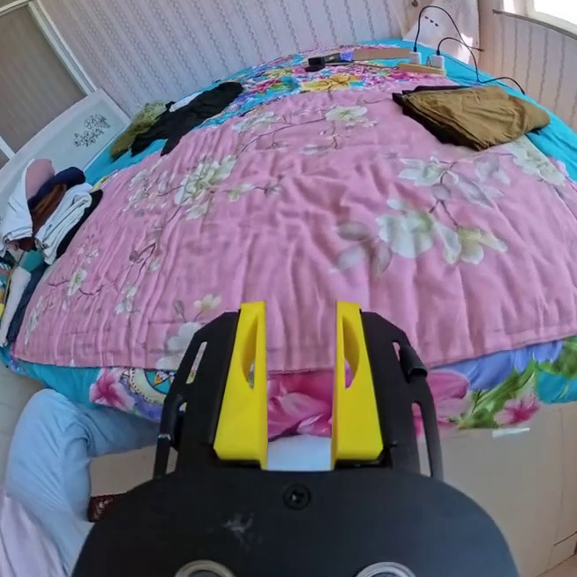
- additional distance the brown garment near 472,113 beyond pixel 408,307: 112 mm
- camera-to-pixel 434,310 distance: 215 mm
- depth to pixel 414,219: 276 mm
